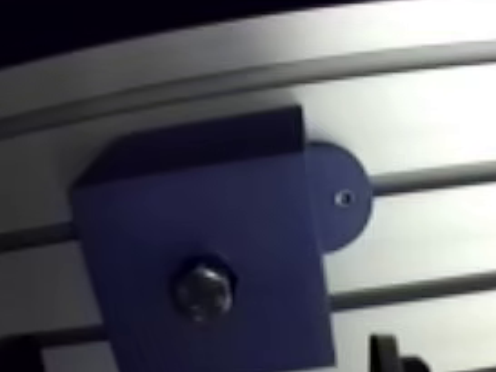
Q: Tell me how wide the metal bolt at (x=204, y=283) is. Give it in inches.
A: approx. 0.7 inches
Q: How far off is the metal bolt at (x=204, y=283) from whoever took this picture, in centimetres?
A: approx. 20.9 centimetres
